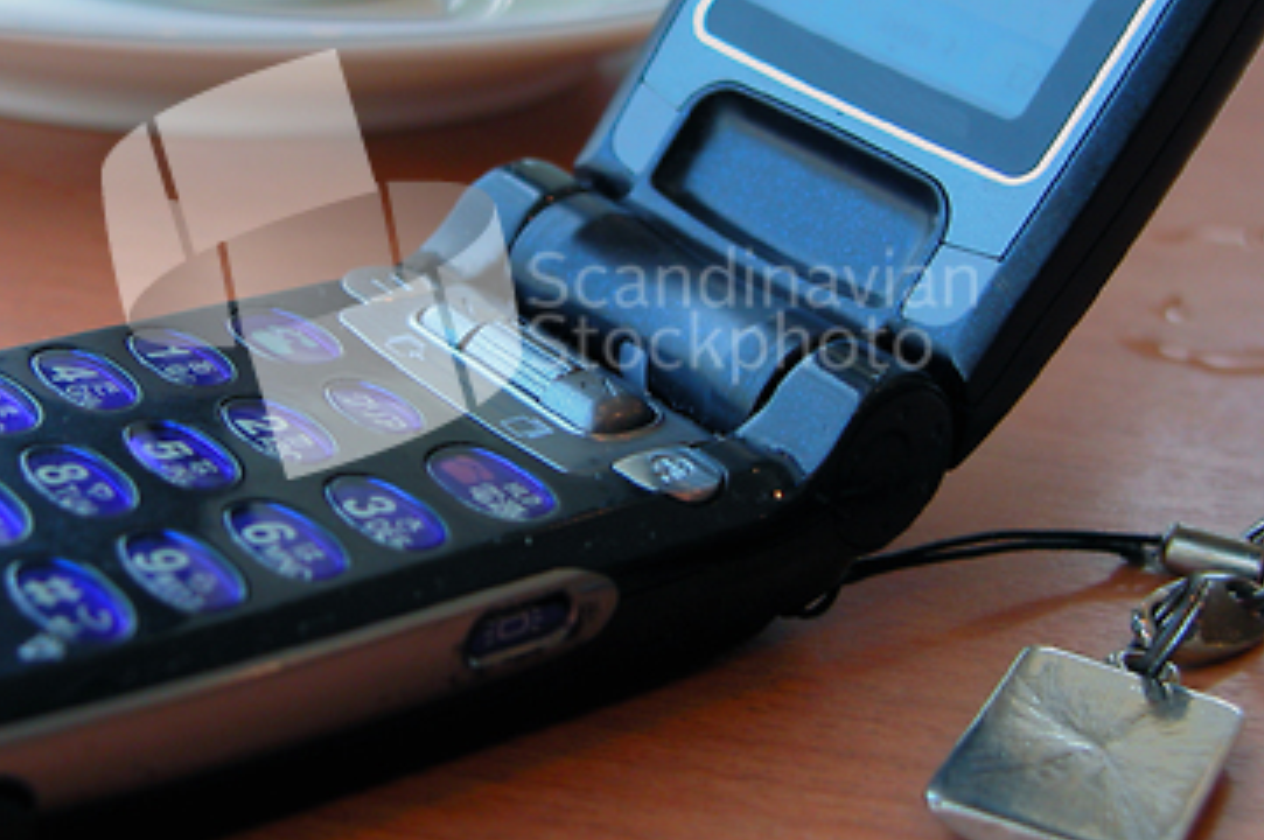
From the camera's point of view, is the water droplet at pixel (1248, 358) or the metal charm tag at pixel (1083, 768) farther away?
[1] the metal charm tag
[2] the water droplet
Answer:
[2] the water droplet
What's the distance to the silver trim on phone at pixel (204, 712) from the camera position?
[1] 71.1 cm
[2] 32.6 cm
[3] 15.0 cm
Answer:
[3] 15.0 cm
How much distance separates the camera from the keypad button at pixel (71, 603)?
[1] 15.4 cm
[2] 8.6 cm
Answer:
[1] 15.4 cm
